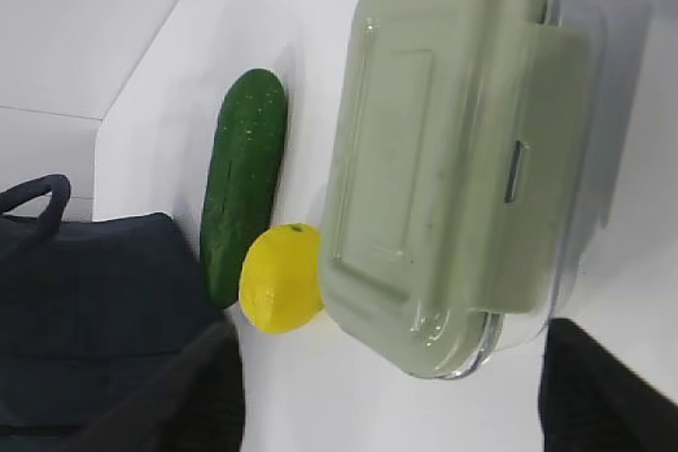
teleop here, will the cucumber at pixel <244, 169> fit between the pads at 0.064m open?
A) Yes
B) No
A
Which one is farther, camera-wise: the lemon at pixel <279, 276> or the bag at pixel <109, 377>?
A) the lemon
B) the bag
B
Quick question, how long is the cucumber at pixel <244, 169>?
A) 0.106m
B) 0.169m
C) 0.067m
B
